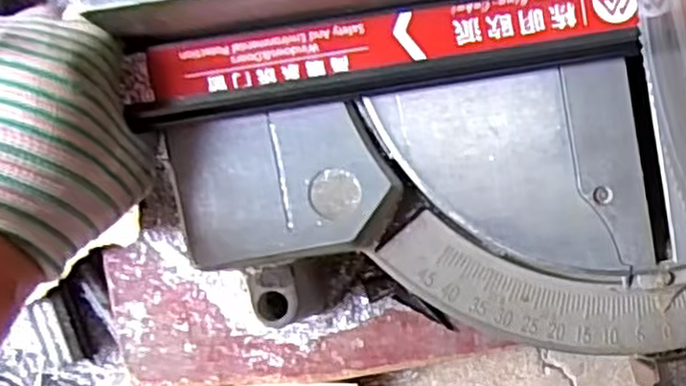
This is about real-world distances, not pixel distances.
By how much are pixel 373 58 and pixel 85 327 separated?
0.270 m

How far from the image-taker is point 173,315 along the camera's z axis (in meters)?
0.473

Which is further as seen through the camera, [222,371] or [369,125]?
[222,371]

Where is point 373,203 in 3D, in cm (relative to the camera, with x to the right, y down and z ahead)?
(1.7, 0.6, 37.5)

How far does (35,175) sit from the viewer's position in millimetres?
346

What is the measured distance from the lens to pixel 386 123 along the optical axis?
1.236ft

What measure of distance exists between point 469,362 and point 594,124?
19.1 cm

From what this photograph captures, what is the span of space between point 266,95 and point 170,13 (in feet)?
0.168

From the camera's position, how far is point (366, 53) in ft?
1.178

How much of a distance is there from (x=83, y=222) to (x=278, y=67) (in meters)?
0.111

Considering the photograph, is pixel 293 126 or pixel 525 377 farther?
pixel 525 377

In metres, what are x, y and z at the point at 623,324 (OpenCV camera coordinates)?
(0.151, 0.070, 0.368)

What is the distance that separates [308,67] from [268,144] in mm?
47

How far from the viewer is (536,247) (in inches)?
14.13

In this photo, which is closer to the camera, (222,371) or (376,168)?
(376,168)

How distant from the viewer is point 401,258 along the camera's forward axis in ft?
1.288

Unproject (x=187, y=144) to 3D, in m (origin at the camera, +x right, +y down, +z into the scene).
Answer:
(-0.072, -0.022, 0.393)

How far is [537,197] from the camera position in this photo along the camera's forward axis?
0.360 meters

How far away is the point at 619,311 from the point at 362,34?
194mm

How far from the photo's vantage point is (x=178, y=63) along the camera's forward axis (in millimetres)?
374

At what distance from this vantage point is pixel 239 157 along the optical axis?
0.389 metres
